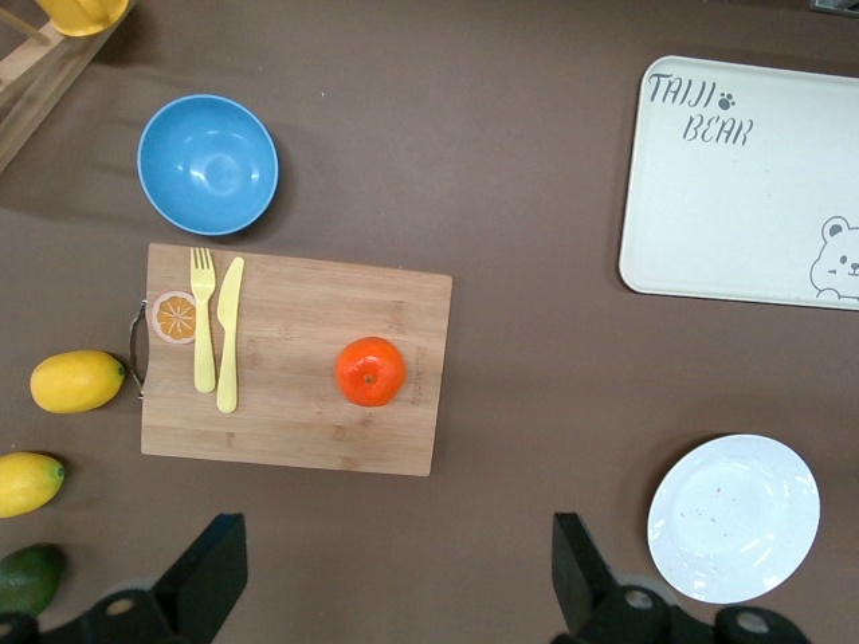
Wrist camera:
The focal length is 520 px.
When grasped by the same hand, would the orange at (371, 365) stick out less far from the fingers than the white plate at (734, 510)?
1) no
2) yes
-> 2)
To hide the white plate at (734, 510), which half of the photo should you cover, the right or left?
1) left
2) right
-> 2)
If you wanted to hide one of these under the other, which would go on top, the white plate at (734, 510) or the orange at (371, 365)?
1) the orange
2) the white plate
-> 2)
